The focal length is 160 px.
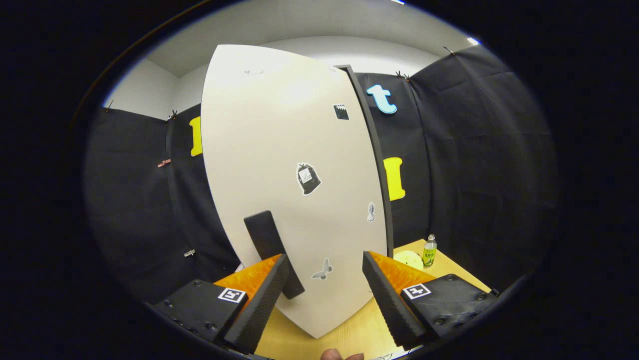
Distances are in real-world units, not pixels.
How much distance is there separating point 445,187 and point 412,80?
2.981 feet

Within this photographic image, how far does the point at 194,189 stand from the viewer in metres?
0.739

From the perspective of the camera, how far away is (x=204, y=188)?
754 mm

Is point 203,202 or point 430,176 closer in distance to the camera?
point 203,202

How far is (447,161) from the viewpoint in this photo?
789 millimetres

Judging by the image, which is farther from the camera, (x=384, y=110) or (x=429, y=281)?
(x=384, y=110)

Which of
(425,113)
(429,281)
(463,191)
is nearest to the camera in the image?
(429,281)

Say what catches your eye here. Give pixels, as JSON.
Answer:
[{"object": "shut cabinet door", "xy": [289, 175]}]

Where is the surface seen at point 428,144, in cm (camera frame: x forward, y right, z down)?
(90.2, 70.8, -32.6)

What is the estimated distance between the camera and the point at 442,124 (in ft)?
2.439

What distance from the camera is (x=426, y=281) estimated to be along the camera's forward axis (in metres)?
0.075

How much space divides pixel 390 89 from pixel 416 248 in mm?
1157

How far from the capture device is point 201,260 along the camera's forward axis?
73.0 cm

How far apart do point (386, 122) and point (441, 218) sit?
811 millimetres

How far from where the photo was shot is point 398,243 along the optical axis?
955mm

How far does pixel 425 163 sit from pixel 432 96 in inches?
21.10

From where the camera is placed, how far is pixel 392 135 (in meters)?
0.875

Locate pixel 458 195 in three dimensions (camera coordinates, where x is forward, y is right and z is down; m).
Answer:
(0.747, 0.823, 0.061)
